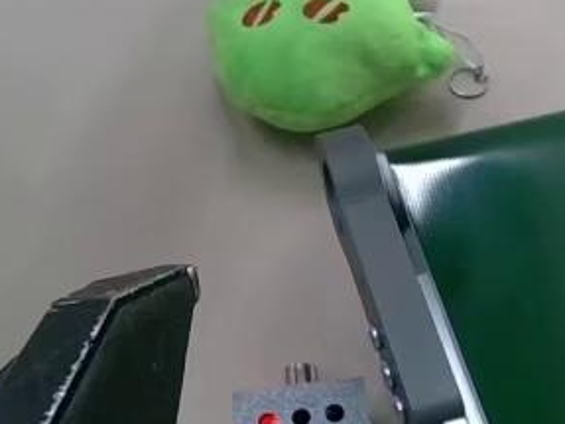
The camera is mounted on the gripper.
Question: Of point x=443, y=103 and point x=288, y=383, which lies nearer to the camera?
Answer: Point x=288, y=383

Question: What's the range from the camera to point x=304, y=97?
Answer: 0.280 m

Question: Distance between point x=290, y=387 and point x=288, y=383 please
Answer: 0.019 m

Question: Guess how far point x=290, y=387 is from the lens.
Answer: 0.223 m

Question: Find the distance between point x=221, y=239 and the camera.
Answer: 0.284 m

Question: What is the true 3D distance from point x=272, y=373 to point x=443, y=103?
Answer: 0.128 m

